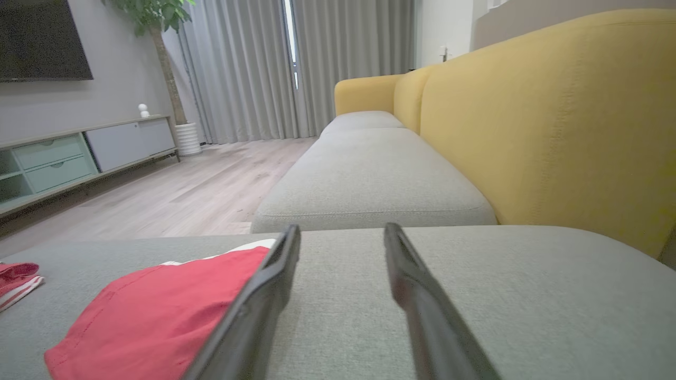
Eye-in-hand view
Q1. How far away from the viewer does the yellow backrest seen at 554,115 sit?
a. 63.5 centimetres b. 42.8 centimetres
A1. b

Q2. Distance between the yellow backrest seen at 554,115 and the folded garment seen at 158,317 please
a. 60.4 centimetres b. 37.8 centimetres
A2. a

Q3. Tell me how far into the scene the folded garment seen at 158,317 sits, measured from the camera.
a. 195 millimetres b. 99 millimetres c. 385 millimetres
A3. a

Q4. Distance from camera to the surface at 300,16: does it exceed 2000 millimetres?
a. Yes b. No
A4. a

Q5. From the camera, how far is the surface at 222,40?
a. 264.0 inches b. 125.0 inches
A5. b

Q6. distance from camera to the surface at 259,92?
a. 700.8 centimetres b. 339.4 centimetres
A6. b

